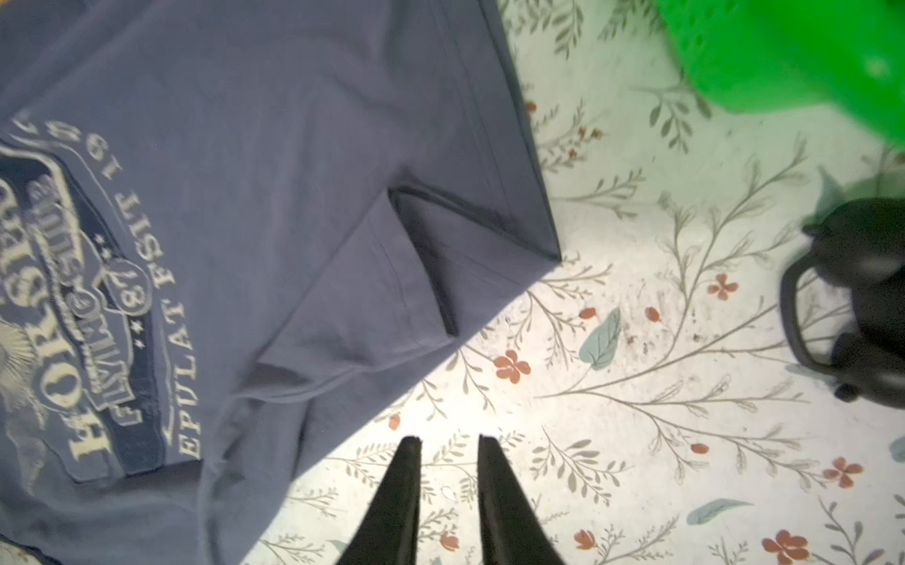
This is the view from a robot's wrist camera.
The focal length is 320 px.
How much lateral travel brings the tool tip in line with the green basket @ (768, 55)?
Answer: 3.7 inches to the right
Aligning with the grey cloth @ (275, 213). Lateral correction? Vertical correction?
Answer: 4.1 inches to the left, 1.3 inches up
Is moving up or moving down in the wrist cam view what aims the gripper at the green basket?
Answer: up
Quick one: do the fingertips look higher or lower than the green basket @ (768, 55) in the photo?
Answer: lower
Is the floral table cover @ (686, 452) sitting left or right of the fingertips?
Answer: right
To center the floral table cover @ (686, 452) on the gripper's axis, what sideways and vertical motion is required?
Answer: 5.0 inches to the right, 2.6 inches down
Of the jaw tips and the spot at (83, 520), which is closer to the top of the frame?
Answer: the jaw tips
